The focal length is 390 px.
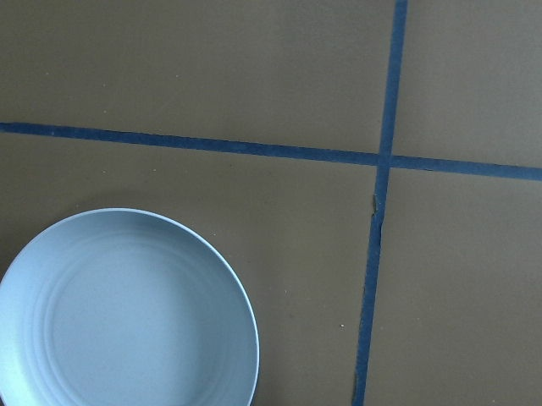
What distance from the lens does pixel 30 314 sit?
0.33 m

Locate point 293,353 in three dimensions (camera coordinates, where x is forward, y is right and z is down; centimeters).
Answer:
(33.3, 1.8, 12.9)

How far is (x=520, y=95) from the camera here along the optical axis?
31.1cm

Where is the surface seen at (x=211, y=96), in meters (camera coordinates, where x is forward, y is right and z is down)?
(0.331, -0.051, -0.089)

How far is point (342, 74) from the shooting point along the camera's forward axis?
321 mm

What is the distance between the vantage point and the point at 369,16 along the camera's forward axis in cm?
31.8

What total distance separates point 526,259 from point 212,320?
262 millimetres

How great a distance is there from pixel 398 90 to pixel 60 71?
0.948 feet

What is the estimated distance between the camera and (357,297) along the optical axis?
0.33 metres

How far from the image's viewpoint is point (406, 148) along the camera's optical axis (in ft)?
1.05

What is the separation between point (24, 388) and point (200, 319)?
0.16 metres

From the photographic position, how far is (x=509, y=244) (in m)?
0.32

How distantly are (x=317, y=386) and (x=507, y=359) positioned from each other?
0.16 meters

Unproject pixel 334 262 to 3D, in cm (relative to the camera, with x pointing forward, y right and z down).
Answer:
(32.7, 5.2, 5.1)

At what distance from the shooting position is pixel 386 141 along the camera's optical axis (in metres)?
0.32

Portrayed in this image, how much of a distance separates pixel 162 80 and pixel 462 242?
0.932ft

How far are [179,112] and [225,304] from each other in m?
0.17

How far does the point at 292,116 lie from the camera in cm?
32.6
